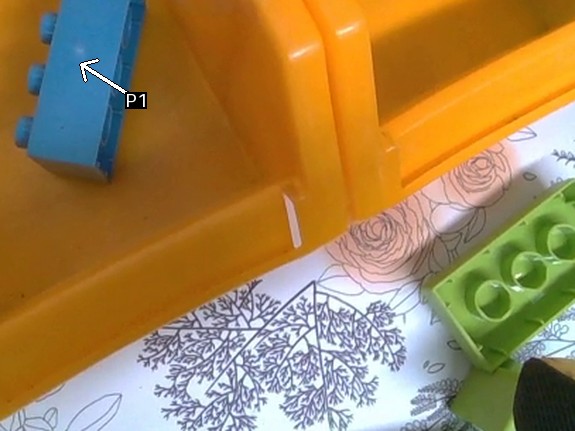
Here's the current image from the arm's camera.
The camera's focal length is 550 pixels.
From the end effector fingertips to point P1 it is 101 millimeters.
